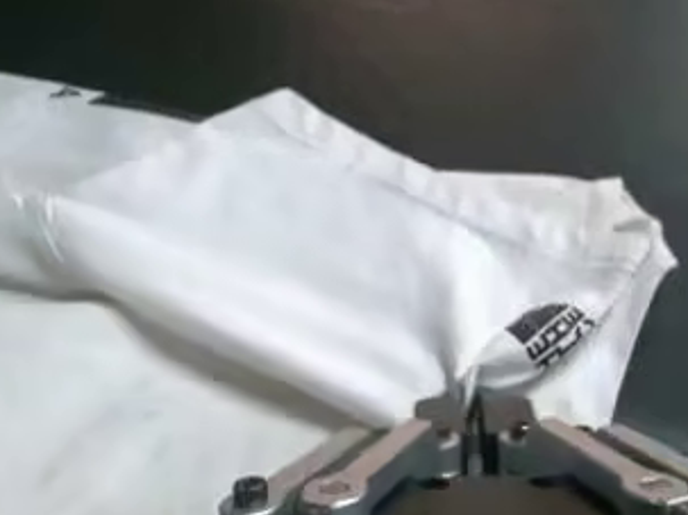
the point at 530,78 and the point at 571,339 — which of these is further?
the point at 530,78

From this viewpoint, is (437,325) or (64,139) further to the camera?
(64,139)

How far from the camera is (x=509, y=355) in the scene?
247mm

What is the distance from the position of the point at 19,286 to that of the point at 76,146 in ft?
0.234

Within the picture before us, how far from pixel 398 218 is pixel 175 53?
0.208 metres

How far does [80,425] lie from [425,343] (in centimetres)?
11.3

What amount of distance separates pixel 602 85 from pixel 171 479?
0.299 metres

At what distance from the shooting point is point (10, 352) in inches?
10.48

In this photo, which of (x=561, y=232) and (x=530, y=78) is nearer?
(x=561, y=232)

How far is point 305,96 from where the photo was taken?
38.8 cm

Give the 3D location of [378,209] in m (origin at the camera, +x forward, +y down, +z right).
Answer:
(0.274, -0.018, 0.013)

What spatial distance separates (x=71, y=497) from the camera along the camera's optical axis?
232mm

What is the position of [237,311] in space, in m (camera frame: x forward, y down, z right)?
(0.274, 0.019, -0.037)

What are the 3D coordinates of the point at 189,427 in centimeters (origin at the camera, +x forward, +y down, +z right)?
(24.7, 5.4, -4.8)

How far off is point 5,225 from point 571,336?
8.46 inches

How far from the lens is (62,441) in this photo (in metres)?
0.245

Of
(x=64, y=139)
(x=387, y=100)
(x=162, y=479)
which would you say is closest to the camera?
(x=162, y=479)

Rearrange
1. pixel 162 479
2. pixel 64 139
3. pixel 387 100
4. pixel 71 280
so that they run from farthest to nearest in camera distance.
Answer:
pixel 387 100
pixel 64 139
pixel 71 280
pixel 162 479

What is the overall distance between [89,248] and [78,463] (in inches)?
3.25

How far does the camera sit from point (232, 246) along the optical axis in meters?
0.276

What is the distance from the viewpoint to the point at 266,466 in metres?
0.259

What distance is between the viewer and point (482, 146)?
356 mm

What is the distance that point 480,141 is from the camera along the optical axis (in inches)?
14.16
